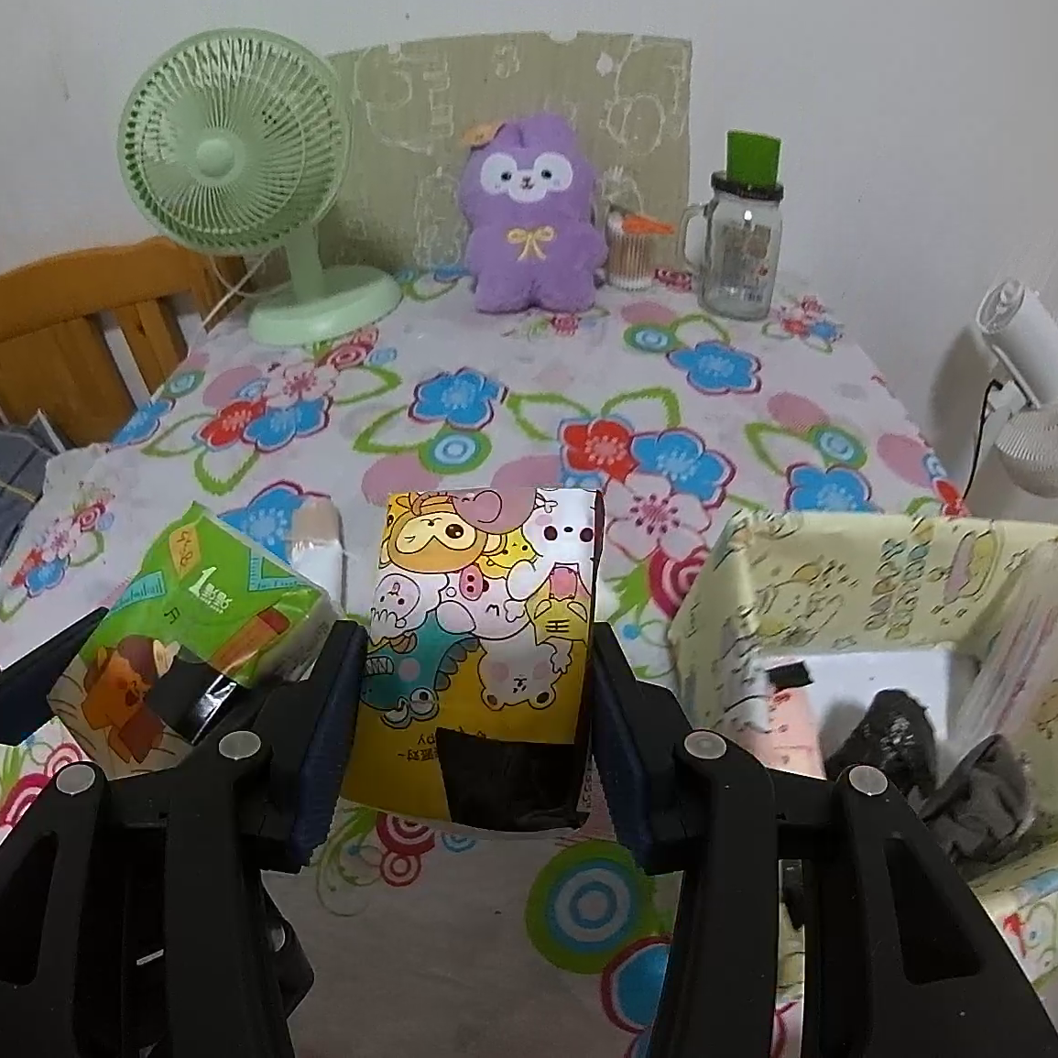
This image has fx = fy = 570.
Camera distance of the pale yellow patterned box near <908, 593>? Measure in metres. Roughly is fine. Around 0.19 m.
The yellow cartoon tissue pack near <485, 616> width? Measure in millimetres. Looks like 44 mm.
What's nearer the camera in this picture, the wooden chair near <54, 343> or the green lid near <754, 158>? The green lid is in front.
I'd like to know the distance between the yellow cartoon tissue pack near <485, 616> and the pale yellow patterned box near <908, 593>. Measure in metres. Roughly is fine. 0.20 m or so.
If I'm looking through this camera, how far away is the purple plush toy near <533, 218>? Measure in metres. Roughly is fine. That's 0.48 m.
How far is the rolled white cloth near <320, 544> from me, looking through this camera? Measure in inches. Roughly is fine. 12 in from the camera.
